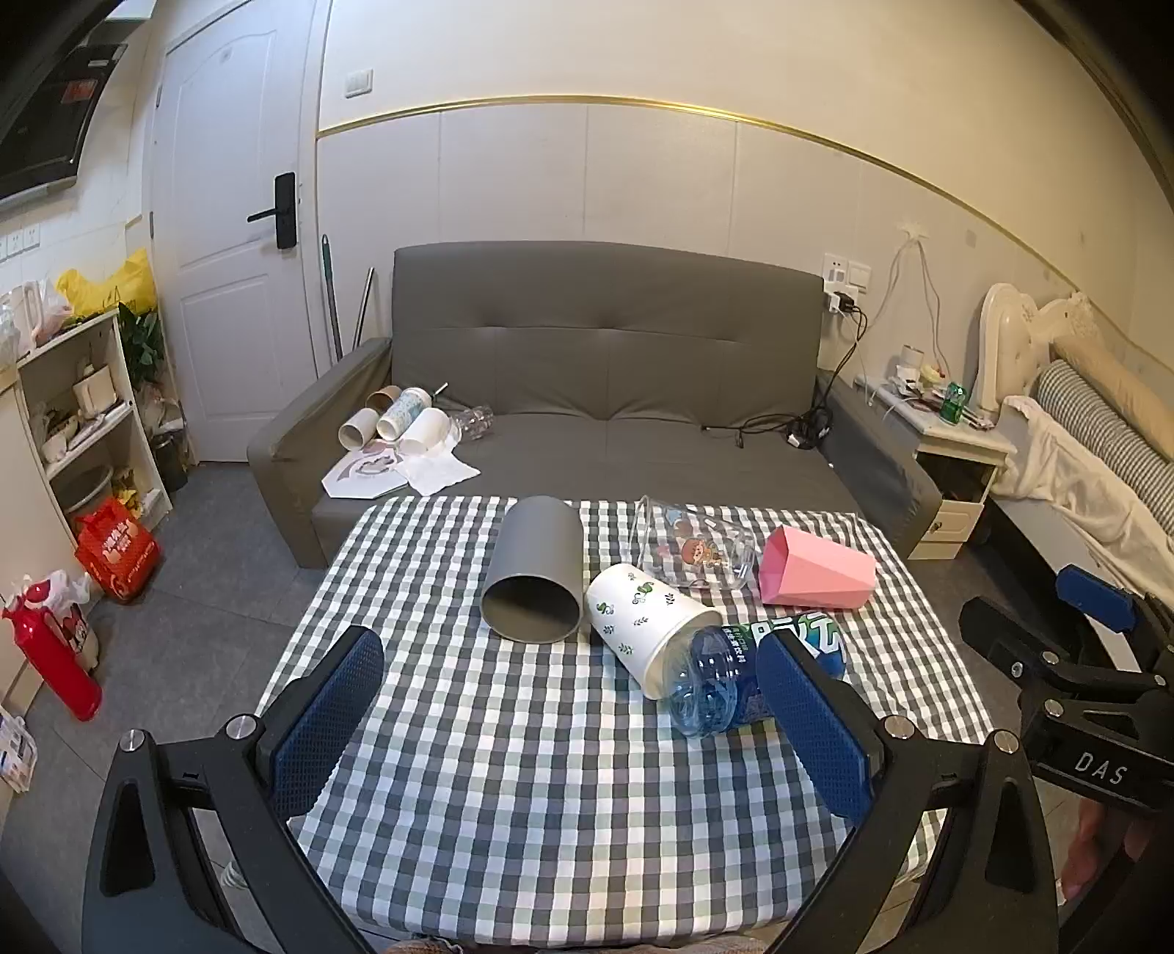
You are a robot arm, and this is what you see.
When the white paper cup at 356,432 is moved over to the grey cup at 532,594, does it end up farther from the camera or closer to it?
Answer:
closer
Is the grey cup at 532,594 wider than a width of 2in?
Answer:
yes
Relative to the white paper cup at 356,432, how far left/right, up/down and forward/back is the checked cloth at 511,793, using the camera's directions?
Answer:
right 18.3in, down 13.2in, back 29.3in
